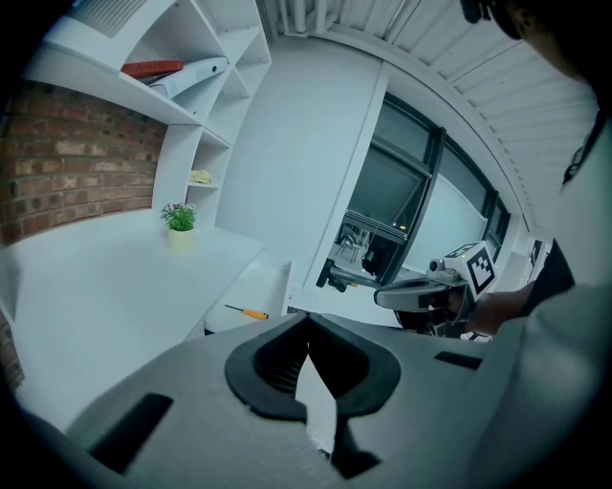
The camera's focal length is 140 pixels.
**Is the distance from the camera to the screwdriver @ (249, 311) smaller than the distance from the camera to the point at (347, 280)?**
yes

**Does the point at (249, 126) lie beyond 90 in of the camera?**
no

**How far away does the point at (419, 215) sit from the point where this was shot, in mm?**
1386 mm

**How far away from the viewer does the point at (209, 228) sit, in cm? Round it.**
77 cm

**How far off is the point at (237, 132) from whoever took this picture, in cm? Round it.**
69 cm

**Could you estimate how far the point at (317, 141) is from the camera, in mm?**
979 mm

